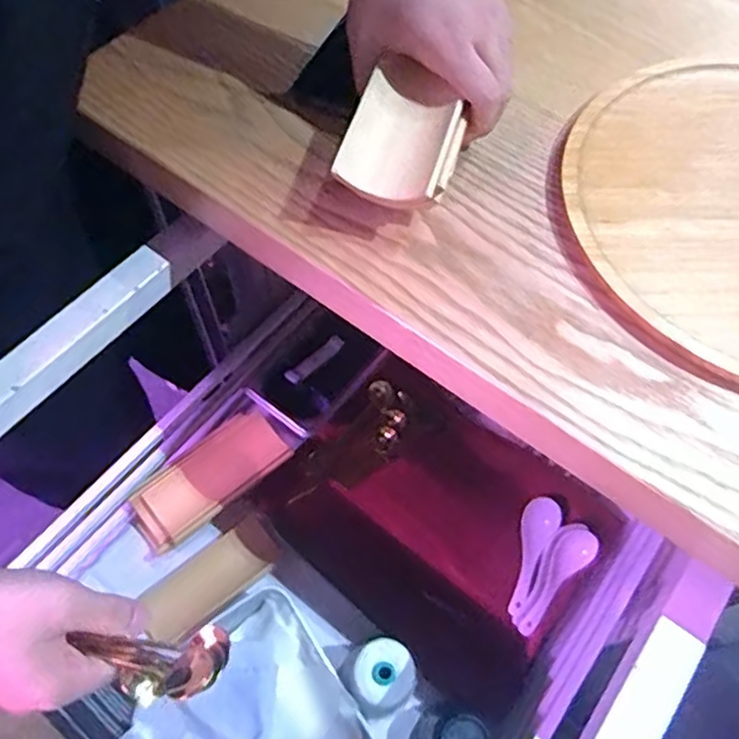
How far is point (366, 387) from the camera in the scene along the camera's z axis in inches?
32.55

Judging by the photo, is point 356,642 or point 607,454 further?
point 356,642

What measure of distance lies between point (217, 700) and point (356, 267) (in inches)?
16.88

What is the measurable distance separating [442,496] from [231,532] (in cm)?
24.6

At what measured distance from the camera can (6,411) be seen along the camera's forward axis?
46.2cm

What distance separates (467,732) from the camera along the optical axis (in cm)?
59.1

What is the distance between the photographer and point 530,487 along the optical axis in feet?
2.53

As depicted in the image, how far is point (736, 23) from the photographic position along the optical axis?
21.64 inches

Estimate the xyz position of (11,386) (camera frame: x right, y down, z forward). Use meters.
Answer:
(-0.250, 0.012, 0.457)

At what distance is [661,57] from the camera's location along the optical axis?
1.706 feet

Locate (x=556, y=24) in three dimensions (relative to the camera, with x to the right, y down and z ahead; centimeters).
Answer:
(15.5, -28.6, 54.4)

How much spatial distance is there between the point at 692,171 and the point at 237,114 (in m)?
0.33

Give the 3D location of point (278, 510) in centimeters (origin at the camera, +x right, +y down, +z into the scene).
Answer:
(-10.5, 16.2, 75.5)

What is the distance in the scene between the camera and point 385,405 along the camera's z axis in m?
0.82

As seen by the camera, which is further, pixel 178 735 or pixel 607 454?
pixel 178 735

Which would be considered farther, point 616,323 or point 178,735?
point 178,735

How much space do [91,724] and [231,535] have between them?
8.79 inches

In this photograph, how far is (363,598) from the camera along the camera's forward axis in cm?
71.0

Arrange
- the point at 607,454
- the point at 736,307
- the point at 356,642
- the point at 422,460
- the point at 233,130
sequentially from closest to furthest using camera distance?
the point at 607,454
the point at 736,307
the point at 233,130
the point at 356,642
the point at 422,460

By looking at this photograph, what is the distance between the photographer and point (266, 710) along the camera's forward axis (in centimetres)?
59.4

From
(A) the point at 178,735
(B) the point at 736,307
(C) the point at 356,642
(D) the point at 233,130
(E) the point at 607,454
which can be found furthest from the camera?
(C) the point at 356,642

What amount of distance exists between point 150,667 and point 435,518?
423mm

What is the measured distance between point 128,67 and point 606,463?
0.44 meters
